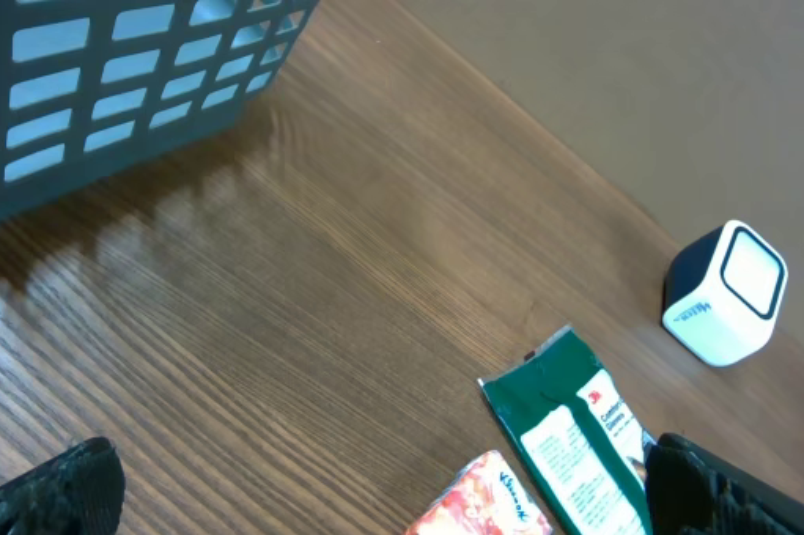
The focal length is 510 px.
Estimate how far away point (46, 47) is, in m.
0.186
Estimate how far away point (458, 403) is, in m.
0.330
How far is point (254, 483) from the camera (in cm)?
24.3
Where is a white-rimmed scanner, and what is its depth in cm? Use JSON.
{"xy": [726, 280], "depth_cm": 48.4}
